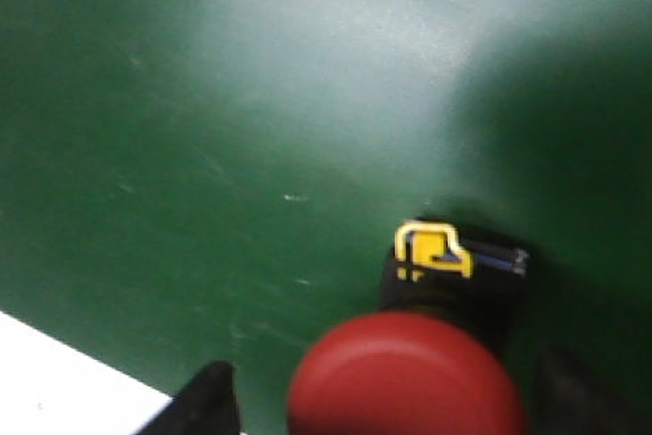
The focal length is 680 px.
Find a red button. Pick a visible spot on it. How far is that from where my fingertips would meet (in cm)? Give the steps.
Where the fingertips would meet: at (397, 409), depth ~ 11.7 cm
Red button: at (406, 417), depth ~ 10.5 cm
Ahead = object depth - fingertip depth = 10.5 - 11.7 = -1.2 cm
Right of the fingertips ~ 0.1 cm
Down from the fingertips ~ -0.2 cm
Straight-line distance = sqrt(ahead**2 + right**2 + down**2) = sqrt((-1.2)**2 + 0.1**2 + (-0.2)**2) = 1.2 cm
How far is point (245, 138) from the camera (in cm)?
18.5
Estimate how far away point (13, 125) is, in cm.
20.1
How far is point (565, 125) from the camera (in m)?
0.17
